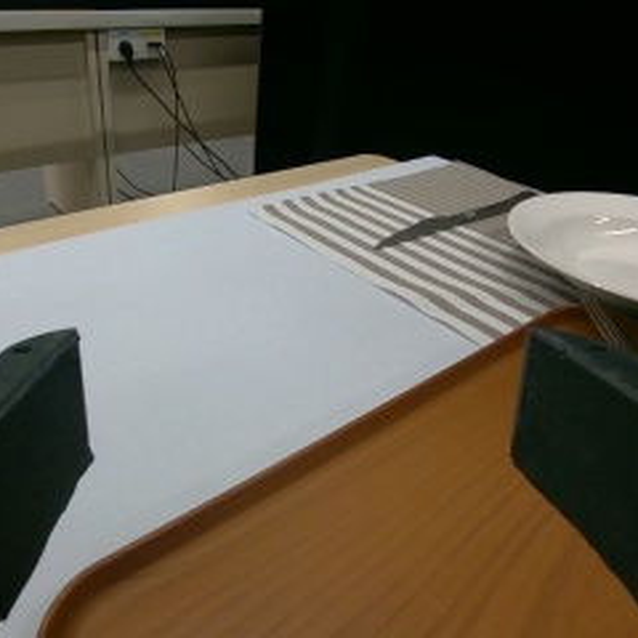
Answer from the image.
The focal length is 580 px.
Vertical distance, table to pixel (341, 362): 0 mm
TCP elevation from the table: 135 mm
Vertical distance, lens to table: 200 mm
